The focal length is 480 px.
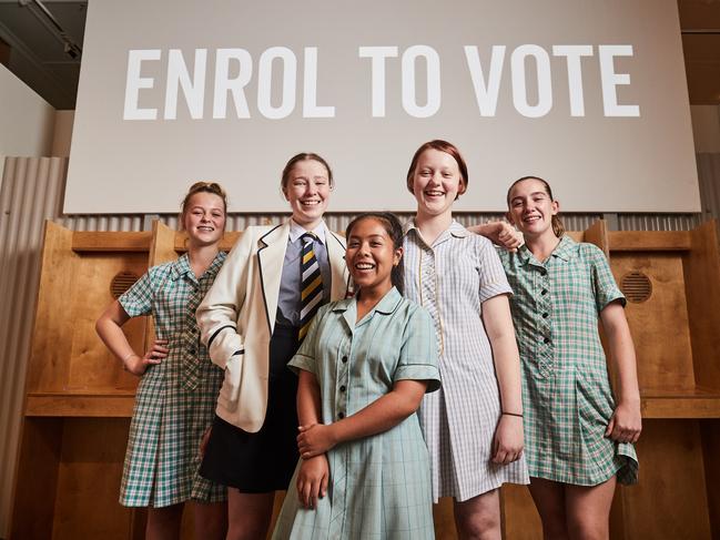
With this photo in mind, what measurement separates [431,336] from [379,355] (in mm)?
150

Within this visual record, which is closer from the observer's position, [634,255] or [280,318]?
[280,318]

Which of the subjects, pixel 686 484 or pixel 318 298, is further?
pixel 686 484

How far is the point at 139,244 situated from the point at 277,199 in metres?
0.91

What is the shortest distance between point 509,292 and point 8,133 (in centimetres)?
366

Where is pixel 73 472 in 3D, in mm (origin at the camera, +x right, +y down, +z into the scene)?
(-1784, 1265, 2992)

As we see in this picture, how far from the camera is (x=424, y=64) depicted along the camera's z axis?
3133 millimetres

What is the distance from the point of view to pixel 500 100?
10.1 feet

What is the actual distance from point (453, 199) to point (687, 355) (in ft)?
7.52

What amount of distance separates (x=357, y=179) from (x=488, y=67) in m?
1.13

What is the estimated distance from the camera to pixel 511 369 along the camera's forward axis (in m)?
1.38

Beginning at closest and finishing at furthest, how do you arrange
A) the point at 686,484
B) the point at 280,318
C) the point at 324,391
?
the point at 324,391
the point at 280,318
the point at 686,484

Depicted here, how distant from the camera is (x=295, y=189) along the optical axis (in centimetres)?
160

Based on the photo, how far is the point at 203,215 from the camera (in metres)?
1.89

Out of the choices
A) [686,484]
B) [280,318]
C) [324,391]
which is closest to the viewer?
[324,391]

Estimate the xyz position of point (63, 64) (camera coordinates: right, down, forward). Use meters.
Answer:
(-2.95, -2.04, 4.78)

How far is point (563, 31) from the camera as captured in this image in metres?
3.17

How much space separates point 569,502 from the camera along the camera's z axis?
4.94 ft

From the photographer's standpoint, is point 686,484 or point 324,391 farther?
point 686,484

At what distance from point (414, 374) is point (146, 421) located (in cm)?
109

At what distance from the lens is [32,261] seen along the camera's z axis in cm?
324

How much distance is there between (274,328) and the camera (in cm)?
147

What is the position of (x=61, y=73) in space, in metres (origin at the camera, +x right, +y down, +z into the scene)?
(-3.07, -2.02, 4.95)
